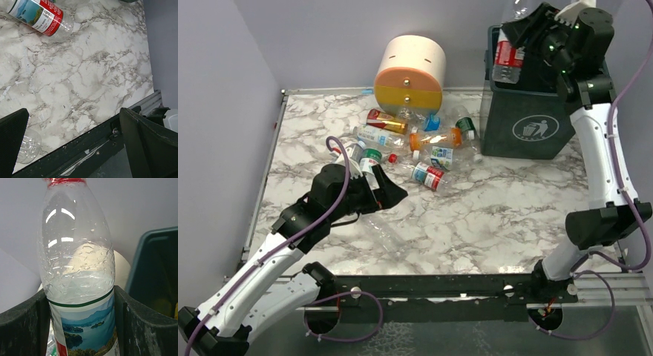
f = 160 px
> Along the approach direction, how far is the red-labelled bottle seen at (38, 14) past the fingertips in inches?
The remaining forward travel before the fingers are even with the red-labelled bottle seen at (38, 14) is 8.8 inches.
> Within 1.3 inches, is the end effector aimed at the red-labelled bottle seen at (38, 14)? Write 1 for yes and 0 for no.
0
